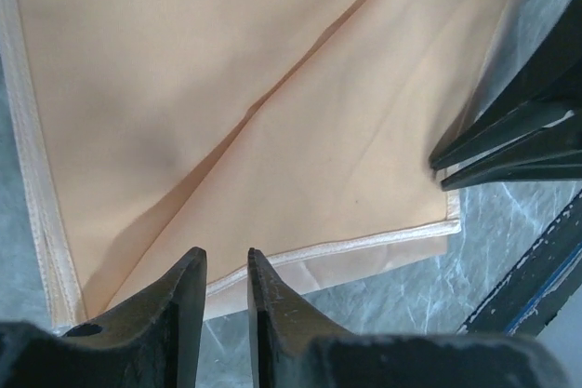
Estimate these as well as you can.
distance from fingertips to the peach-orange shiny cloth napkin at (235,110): 7.5cm
